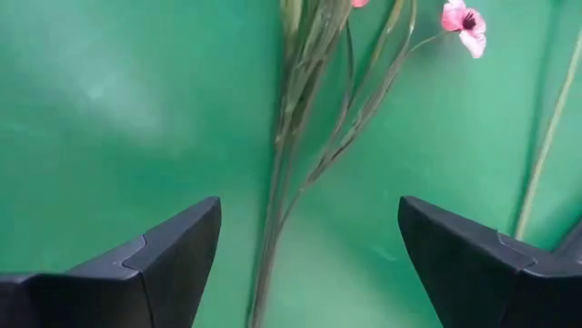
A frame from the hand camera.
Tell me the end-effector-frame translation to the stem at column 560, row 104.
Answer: Right by 0.198 m, up by 0.017 m, forward by 0.132 m
